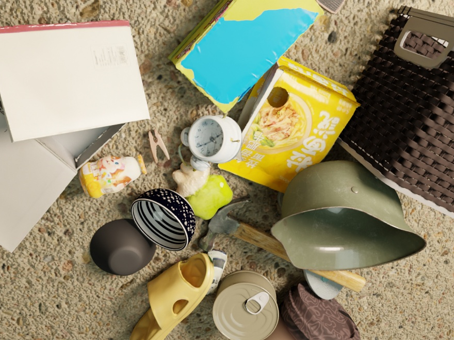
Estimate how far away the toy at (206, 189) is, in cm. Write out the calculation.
Edge pixels: (182, 162), (218, 209)
Physical size ≈ 10.8 cm
Apparent size = √((218 - 182)² + (209 - 162)²) = 59 px
Focal length ≈ 470 px
Distance = focal length × physical size / apparent size = 470 × 10.8 / 59 = 86.0 cm
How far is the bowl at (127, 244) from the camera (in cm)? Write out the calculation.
Edge pixels: (100, 227), (140, 269)
Physical size ≈ 10.8 cm
Apparent size = √((140 - 100)² + (269 - 227)²) = 58 px
Distance = focal length × physical size / apparent size = 470 × 10.8 / 58 = 87.5 cm
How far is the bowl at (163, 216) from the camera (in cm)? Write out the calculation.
Edge pixels: (132, 219), (195, 219)
Physical size ≈ 11.1 cm
Apparent size = 195 - 132 = 63 px
Distance = focal length × physical size / apparent size = 470 × 11.1 / 63 = 82.8 cm
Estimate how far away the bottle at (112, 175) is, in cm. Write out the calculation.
Edge pixels: (81, 184), (144, 163)
Physical size ≈ 11.3 cm
Apparent size = √((144 - 81)² + (184 - 163)²) = 66 px
Distance = focal length × physical size / apparent size = 470 × 11.3 / 66 = 80.5 cm
